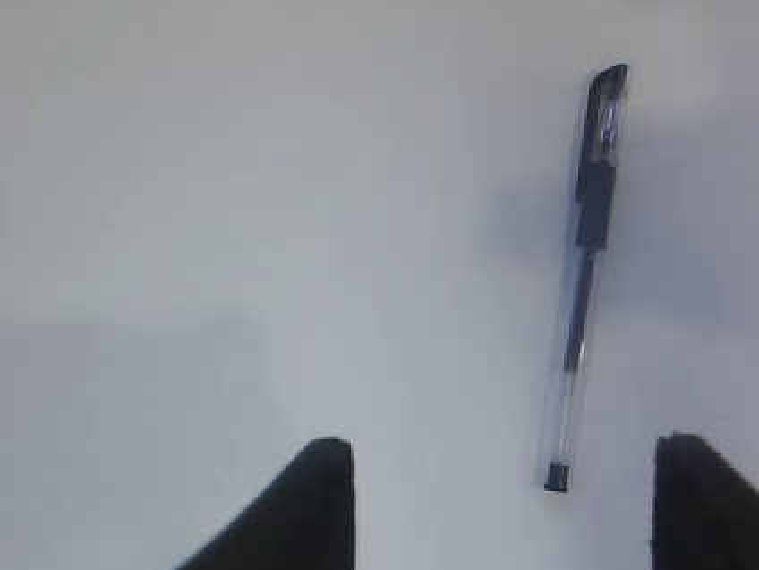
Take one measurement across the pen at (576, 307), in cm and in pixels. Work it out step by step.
Physical size: about 15.0 cm
Endpoints: (551, 490), (611, 67)
Apparent size = sqrt((611 - 551)^2 + (490 - 67)^2) = 427 px
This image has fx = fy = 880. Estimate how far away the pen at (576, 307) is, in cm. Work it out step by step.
Depth = focal length * physical size / apparent size = 880 * 15.0 / 427 = 30.9 cm
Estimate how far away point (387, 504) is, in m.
0.292
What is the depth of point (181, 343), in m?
0.302
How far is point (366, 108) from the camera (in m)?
0.319
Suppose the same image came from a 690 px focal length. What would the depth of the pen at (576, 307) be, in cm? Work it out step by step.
Depth = focal length * physical size / apparent size = 690 * 15.0 / 427 = 24.2 cm
